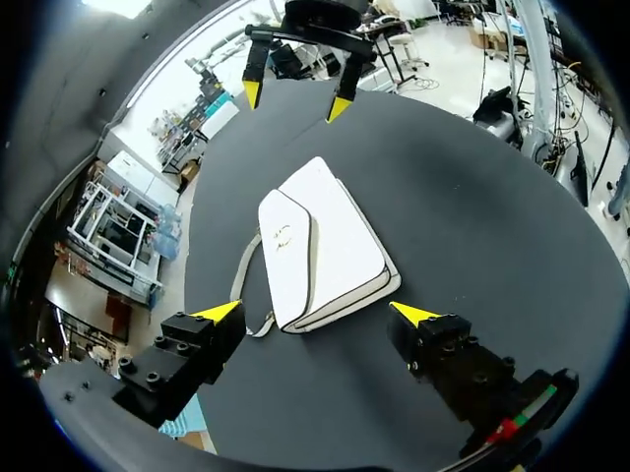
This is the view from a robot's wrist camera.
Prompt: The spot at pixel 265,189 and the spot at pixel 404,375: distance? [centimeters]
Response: Close to 42.3 cm.

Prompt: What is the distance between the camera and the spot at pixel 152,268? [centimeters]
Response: Approximately 283.7 cm.

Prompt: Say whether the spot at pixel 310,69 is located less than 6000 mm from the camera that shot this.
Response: yep

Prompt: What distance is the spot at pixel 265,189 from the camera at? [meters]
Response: Roughly 0.446 m from the viewpoint.

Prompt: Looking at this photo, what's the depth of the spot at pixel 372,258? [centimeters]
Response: I'd say 17.2 cm.

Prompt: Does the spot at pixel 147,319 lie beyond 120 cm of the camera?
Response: yep

